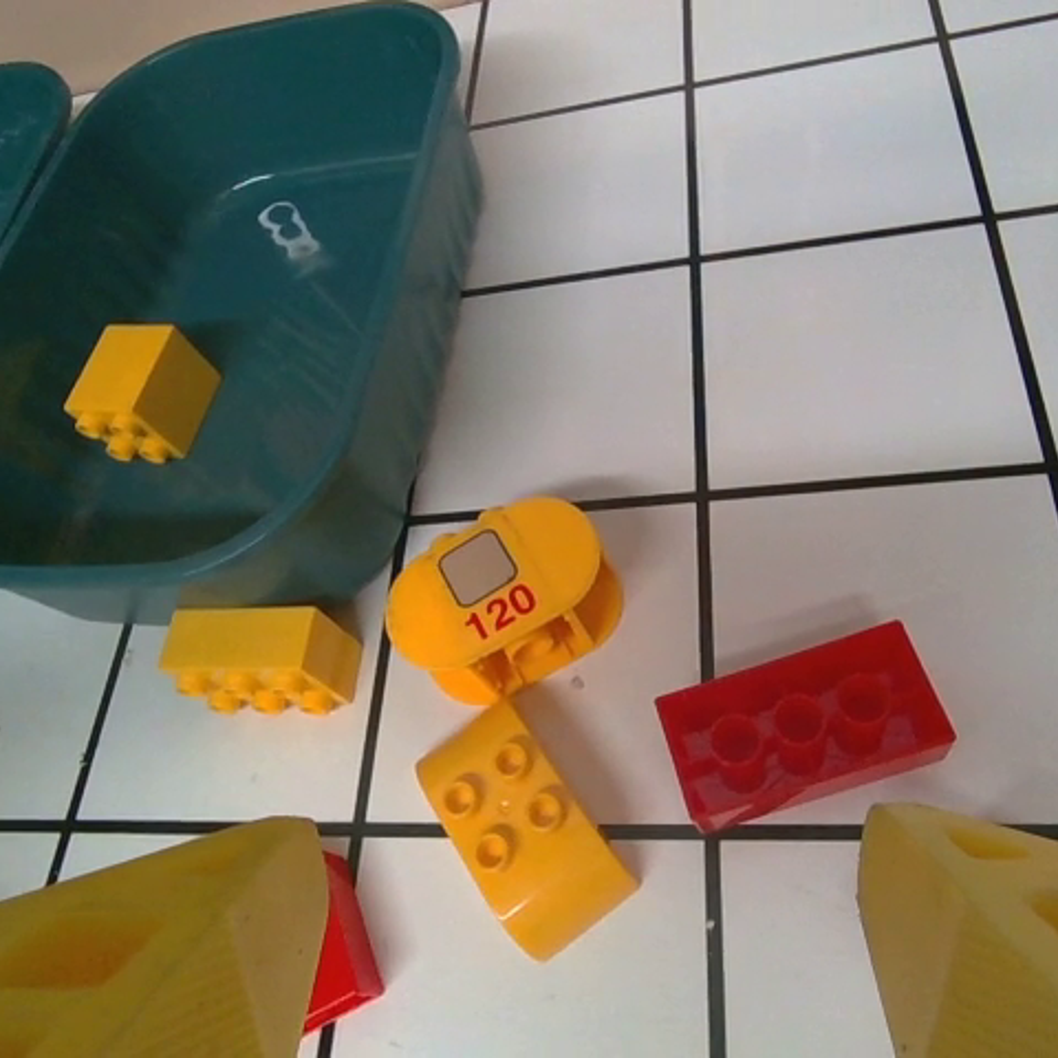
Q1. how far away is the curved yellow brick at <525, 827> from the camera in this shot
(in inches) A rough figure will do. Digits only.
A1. 9

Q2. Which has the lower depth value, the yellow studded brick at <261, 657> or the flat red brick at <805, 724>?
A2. flat red brick

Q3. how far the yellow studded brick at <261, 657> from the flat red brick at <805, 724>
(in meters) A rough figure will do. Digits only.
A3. 0.15

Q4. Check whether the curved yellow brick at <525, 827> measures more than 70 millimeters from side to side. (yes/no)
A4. no

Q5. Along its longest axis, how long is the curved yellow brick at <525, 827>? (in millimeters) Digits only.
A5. 60

